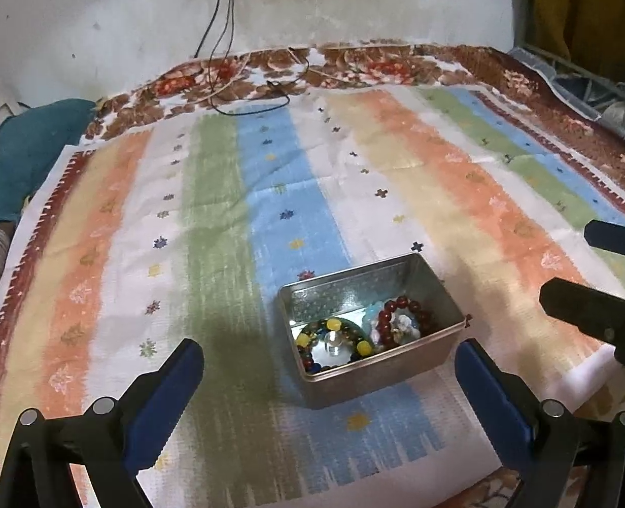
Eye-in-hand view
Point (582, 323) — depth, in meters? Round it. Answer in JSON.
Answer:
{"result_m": 0.09}
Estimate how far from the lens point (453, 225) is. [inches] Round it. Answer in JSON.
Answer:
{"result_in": 16}
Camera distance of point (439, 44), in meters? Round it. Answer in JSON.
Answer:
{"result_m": 0.97}
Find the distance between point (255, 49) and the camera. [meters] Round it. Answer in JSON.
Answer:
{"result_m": 0.89}
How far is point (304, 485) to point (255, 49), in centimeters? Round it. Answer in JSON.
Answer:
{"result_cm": 114}
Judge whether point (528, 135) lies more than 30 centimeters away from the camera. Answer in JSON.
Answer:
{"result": true}
